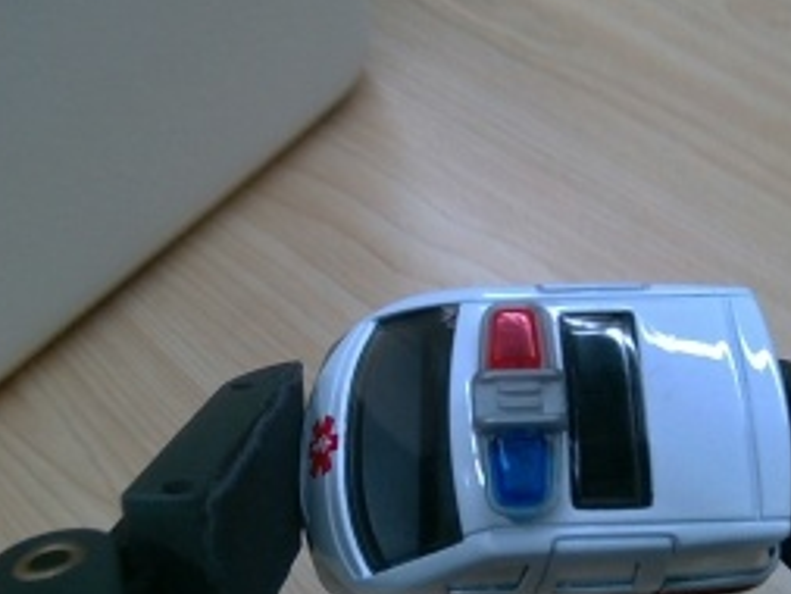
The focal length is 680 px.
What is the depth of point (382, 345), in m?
0.090
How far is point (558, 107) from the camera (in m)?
0.255
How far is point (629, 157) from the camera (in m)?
0.245
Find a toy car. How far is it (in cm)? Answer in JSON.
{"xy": [548, 426], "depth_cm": 7.6}
